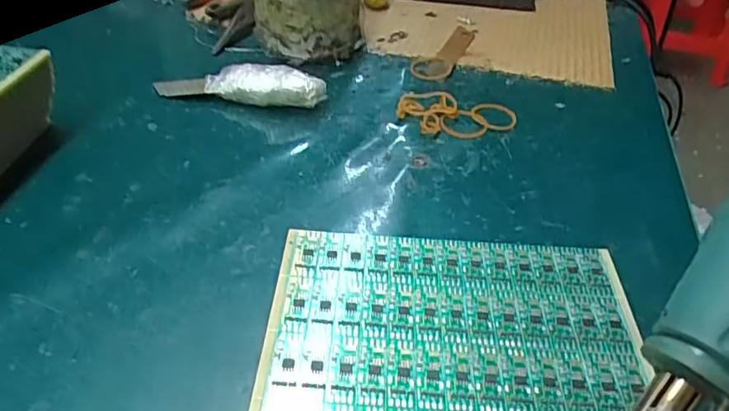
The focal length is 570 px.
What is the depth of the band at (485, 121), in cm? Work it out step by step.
Opposite edges: (468, 112), (517, 121)
Real size across the line of sight ~ 3.4 cm
Apparent size = sqrt((517 - 468)**2 + (121 - 112)**2) = 50 px
Depth = focal length * real size / apparent size = 570 * 3.4 / 50 = 38.8 cm
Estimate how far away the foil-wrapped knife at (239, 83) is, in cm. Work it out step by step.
Opposite edges: (153, 83), (326, 90)
Real size across the line of sight ~ 12.0 cm
Apparent size = sqrt((326 - 153)**2 + (90 - 83)**2) = 173 px
Depth = focal length * real size / apparent size = 570 * 12.0 / 173 = 39.5 cm
